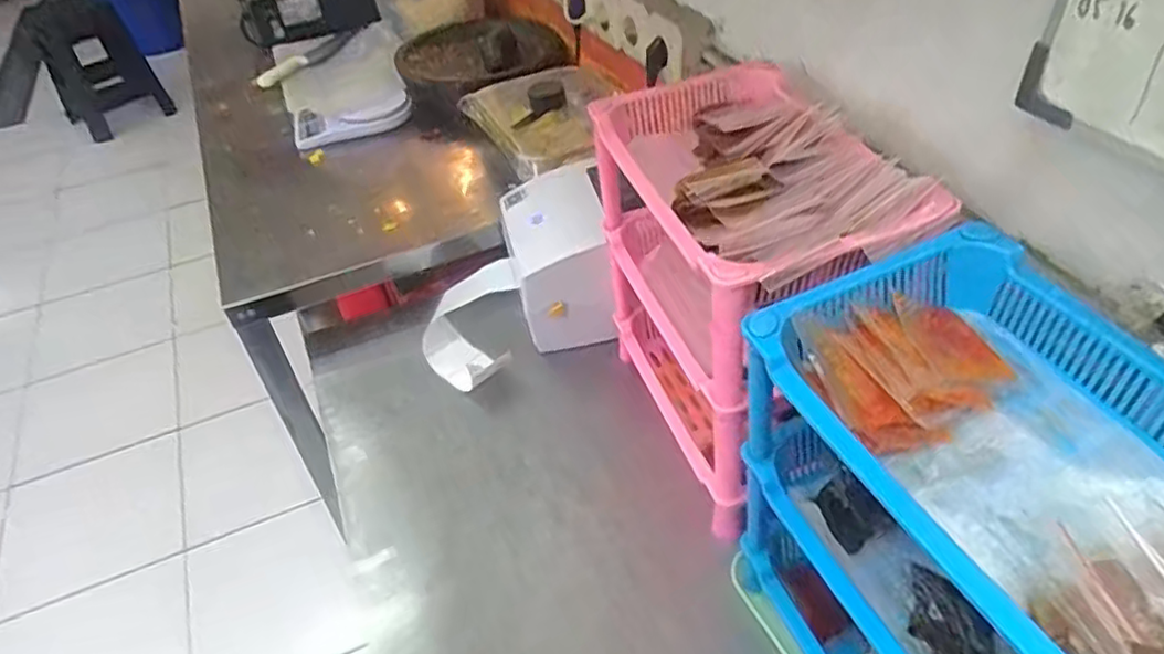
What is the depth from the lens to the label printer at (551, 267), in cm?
98.0
